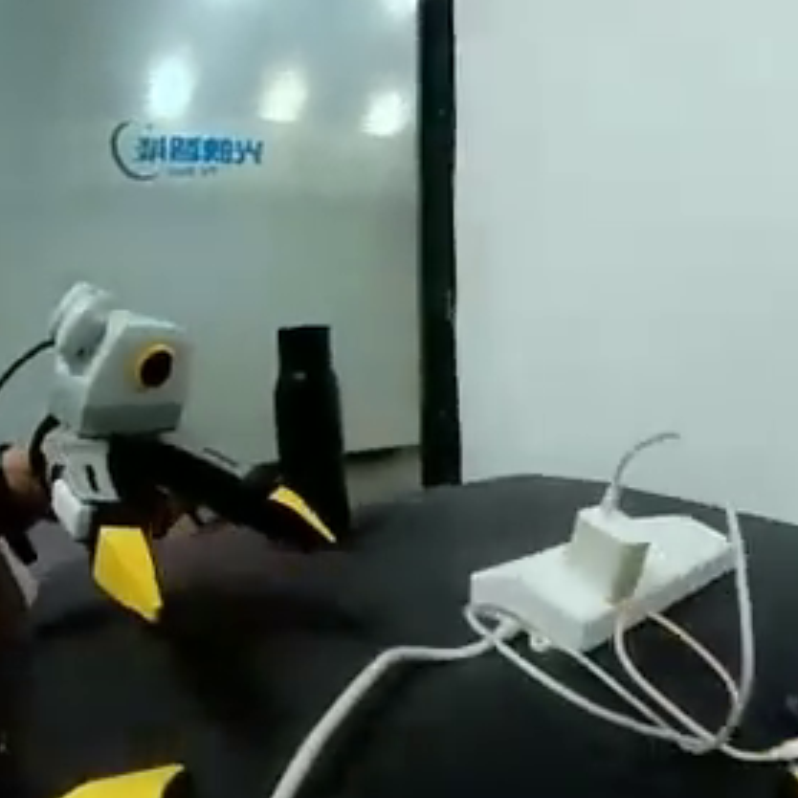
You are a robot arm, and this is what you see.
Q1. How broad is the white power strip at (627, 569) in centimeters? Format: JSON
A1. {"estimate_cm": 7.6}

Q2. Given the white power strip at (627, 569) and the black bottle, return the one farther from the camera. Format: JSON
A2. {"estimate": "black bottle"}

